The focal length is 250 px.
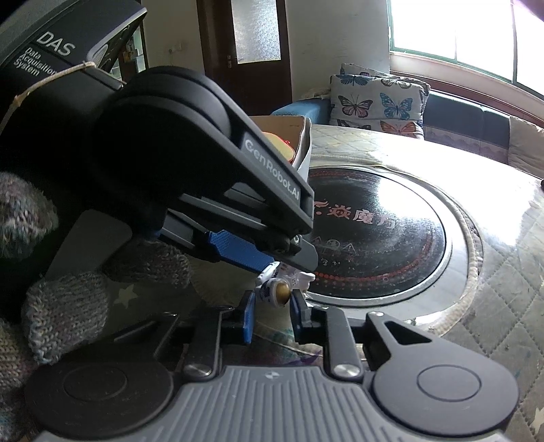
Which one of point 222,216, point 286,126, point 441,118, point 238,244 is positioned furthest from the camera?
point 441,118

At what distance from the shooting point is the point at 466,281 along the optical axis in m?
0.172

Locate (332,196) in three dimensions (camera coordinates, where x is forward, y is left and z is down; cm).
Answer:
(29.2, -7.1, -4.7)

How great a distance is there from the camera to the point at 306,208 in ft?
0.347

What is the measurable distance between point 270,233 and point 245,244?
51 millimetres

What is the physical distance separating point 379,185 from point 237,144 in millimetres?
284

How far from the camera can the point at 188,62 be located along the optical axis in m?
1.945

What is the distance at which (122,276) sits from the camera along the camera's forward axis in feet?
0.305

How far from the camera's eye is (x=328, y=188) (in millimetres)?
308

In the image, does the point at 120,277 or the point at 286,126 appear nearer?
the point at 120,277

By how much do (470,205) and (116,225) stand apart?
36.8cm

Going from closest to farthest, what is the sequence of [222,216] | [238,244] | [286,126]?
1. [222,216]
2. [238,244]
3. [286,126]

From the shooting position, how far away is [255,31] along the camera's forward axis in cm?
184.5

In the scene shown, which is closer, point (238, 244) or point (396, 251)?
point (238, 244)

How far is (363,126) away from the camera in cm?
135.7

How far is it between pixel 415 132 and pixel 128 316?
1587 mm

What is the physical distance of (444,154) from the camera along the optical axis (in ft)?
1.284

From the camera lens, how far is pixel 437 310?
0.154 meters

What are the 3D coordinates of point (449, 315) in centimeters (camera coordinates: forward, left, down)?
(14.8, -13.2, 6.0)

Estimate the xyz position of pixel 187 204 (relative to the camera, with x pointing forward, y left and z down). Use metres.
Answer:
(0.097, 0.034, -0.013)

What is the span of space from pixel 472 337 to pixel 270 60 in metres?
2.546

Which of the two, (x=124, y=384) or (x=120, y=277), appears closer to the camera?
(x=124, y=384)

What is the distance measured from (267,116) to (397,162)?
217 millimetres
